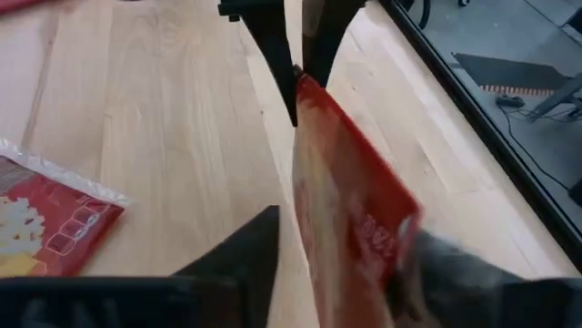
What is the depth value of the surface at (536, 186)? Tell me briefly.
The camera is 33.9 centimetres from the surface at (536, 186).
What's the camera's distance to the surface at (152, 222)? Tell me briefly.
Its depth is about 21.1 centimetres.
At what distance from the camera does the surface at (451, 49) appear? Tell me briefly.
Approximately 258.8 centimetres.
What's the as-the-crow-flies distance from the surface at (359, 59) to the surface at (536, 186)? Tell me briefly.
About 27.0 centimetres.
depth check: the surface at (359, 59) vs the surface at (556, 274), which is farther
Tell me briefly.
The surface at (359, 59) is further away.
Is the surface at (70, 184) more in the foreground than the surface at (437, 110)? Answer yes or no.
yes
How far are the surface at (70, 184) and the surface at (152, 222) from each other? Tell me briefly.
Somewhere around 6.0 centimetres.
